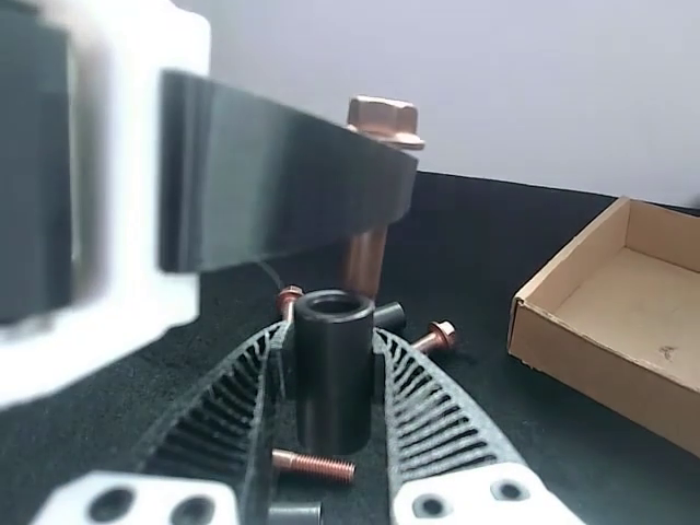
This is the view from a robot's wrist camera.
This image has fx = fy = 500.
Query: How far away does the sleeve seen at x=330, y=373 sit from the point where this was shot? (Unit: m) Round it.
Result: 0.12 meters
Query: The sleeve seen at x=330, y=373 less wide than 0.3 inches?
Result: no
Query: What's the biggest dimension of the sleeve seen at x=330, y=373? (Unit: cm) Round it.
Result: 4 centimeters
